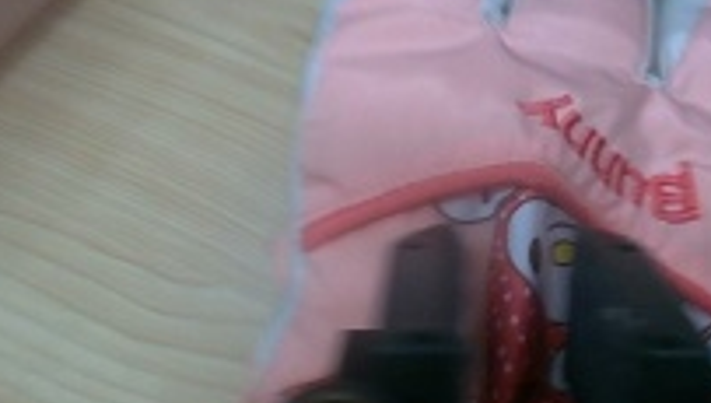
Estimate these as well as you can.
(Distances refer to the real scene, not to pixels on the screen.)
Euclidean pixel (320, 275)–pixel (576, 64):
0.06 m
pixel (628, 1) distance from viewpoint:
0.15 m
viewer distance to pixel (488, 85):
0.14 m
